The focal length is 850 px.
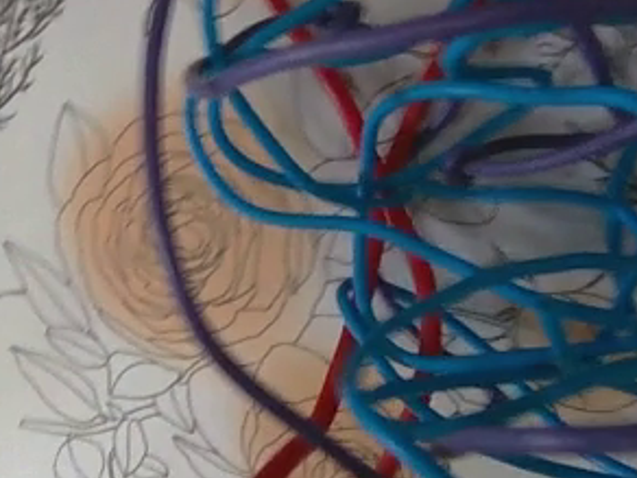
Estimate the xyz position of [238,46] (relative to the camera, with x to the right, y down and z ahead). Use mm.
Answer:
(-11, -27, 117)

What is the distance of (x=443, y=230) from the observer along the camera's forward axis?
12.0cm

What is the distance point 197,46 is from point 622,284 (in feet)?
0.216

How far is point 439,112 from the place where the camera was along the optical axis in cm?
11.6

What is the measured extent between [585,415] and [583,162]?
34 mm

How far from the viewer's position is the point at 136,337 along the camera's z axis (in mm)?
131

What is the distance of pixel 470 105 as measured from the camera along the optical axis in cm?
11.6

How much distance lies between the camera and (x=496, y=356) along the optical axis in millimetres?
111

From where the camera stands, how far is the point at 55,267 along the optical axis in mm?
132

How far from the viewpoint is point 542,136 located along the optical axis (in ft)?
0.377

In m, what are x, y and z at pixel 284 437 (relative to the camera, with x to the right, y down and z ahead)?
(-0.005, 0.029, 0.129)

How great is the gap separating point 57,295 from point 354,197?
0.051 metres

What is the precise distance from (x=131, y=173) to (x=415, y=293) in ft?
0.149

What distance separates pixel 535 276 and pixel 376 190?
23 mm

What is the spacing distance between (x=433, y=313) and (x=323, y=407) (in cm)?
2.3

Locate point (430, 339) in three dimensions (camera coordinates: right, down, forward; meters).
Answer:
(0.015, 0.013, 0.116)

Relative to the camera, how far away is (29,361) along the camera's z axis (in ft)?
0.443

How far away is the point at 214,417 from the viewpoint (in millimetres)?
130
